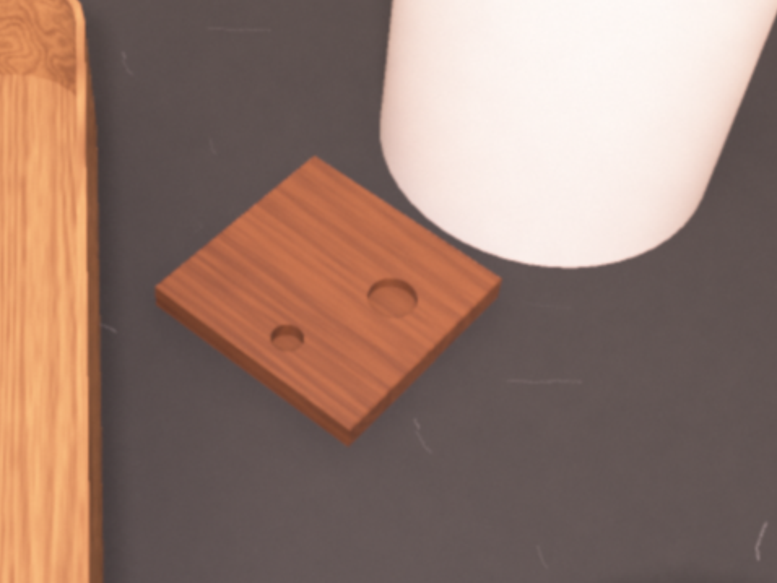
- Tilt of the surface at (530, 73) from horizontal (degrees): 90
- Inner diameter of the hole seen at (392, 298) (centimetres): 1.3
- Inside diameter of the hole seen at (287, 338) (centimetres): 0.8
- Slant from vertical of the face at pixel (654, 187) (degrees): 1
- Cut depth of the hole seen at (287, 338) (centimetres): 0.4
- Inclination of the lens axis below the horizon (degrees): 52
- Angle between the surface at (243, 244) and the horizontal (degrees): 0
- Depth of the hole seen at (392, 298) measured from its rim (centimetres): 0.4
